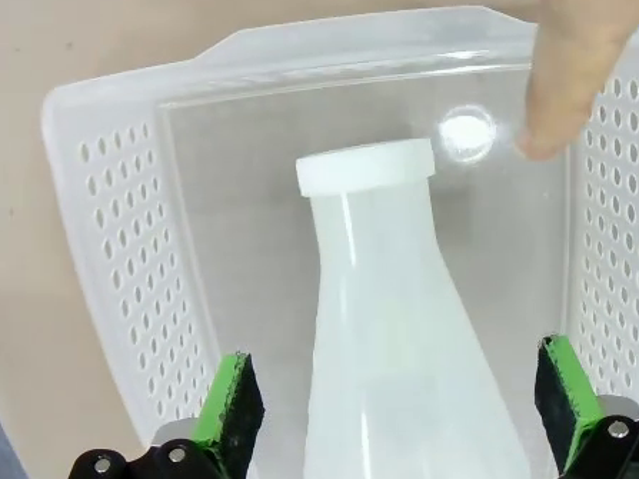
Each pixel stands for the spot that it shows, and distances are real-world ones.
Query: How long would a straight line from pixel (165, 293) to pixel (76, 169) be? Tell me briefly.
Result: roughly 7.8cm
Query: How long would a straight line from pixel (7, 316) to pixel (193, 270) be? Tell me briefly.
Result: roughly 13.5cm
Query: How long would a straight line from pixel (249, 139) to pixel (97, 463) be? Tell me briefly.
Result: roughly 15.3cm
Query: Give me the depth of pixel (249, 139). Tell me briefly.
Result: 22.3cm, roughly.
